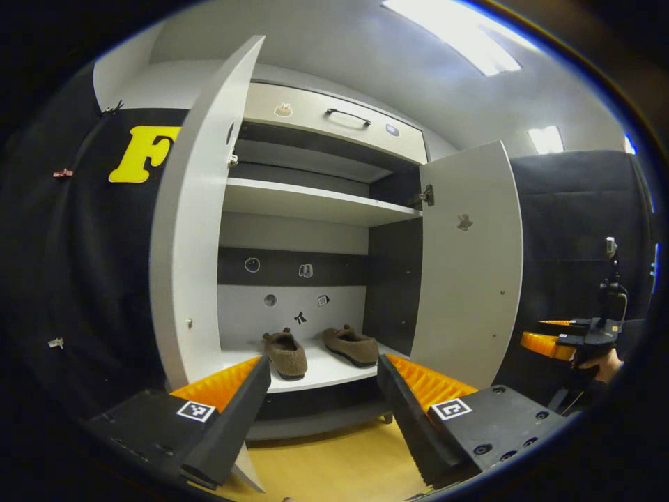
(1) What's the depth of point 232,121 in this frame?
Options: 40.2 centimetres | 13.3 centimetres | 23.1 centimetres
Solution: 23.1 centimetres
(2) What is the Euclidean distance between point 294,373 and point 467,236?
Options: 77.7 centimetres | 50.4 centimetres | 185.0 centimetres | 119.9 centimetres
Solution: 50.4 centimetres
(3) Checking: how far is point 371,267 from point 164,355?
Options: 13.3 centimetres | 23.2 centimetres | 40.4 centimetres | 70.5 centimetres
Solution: 70.5 centimetres
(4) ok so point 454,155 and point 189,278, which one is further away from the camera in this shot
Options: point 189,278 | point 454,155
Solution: point 454,155
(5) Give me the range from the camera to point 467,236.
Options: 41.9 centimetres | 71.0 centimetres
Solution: 41.9 centimetres
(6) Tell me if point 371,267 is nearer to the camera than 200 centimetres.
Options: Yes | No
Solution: Yes
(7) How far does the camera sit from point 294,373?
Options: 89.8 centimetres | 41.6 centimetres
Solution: 41.6 centimetres
